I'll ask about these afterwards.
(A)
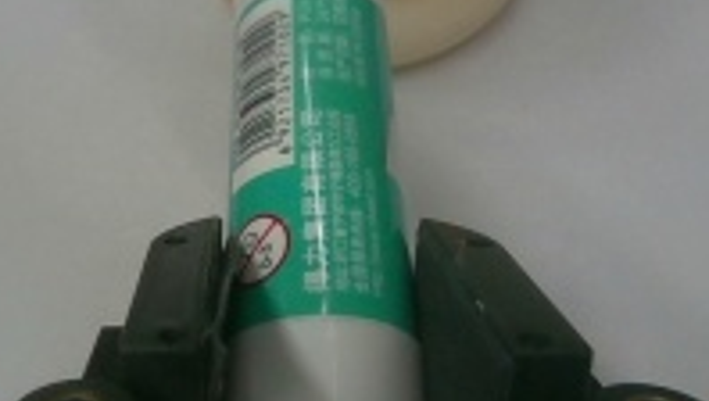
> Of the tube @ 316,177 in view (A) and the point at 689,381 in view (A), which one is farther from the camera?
That would be the point at 689,381 in view (A).
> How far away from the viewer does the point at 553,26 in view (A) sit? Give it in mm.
Its depth is about 264 mm.
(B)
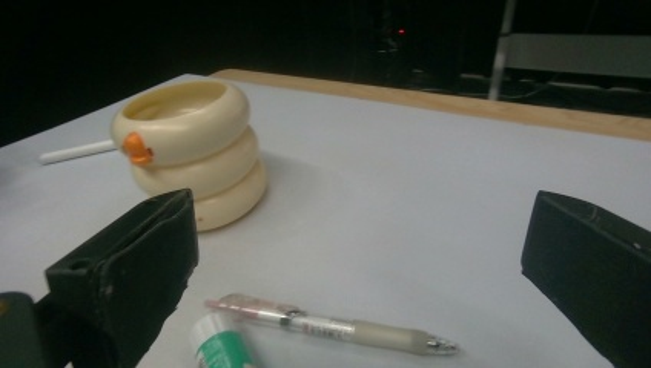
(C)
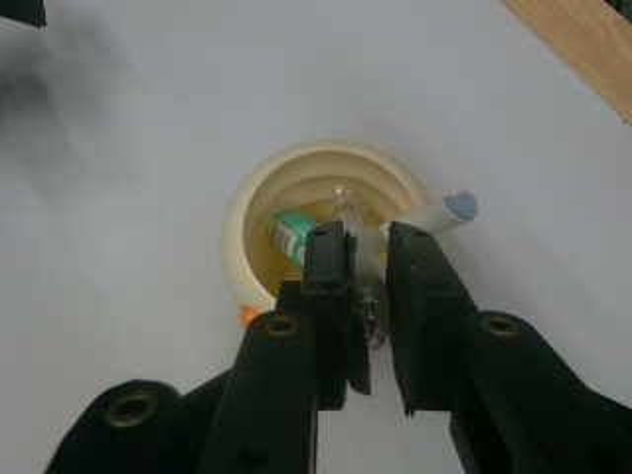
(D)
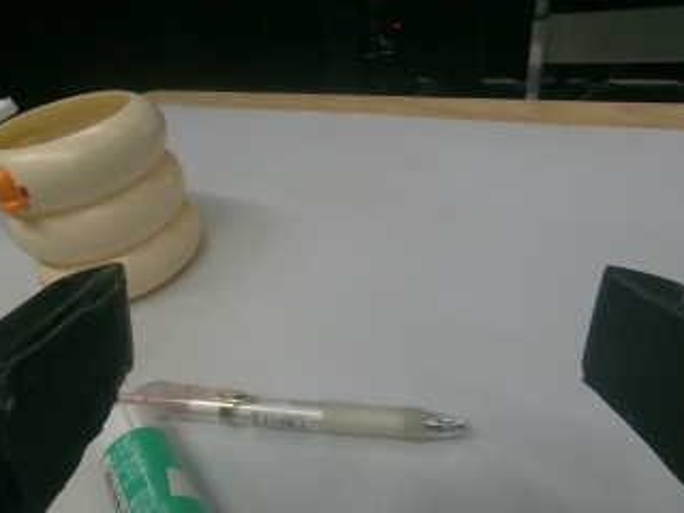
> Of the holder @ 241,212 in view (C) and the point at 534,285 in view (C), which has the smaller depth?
The holder @ 241,212 in view (C) sits closer.
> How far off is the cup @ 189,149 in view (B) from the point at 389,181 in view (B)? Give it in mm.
roughly 169 mm
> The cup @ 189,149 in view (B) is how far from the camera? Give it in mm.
Around 226 mm.
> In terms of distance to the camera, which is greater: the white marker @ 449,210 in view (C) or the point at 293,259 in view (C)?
The point at 293,259 in view (C) is further away.
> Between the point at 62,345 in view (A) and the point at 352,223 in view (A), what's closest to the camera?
The point at 352,223 in view (A).
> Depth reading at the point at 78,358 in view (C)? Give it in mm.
Around 271 mm.
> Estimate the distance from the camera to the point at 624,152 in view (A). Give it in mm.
Looks like 236 mm.
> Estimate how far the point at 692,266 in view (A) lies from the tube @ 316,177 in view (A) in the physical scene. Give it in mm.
Roughly 143 mm.
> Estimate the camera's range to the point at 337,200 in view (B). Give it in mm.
Roughly 288 mm from the viewpoint.
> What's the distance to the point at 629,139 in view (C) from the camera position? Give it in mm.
It's roughly 309 mm from the lens.
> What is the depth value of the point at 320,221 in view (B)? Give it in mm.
269 mm from the camera.
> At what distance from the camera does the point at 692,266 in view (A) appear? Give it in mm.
Somewhere near 214 mm.
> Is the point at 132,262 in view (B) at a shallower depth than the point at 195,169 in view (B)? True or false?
True.
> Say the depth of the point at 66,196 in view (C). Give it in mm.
Depth: 309 mm.
